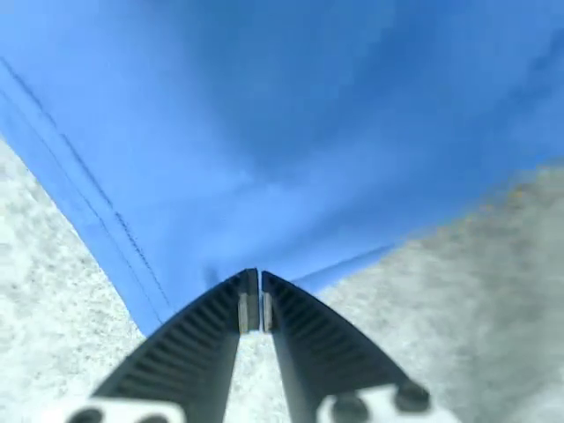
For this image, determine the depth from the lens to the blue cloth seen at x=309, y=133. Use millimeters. Looks like 159 mm.
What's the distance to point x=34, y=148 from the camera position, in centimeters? 16.0 cm or so.
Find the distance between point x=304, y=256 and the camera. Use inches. 6.7 in from the camera.
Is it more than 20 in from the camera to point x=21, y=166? No
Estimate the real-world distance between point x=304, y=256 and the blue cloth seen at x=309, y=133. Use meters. roughly 0.051 m
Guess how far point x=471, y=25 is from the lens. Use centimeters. Approximately 14.4 cm.
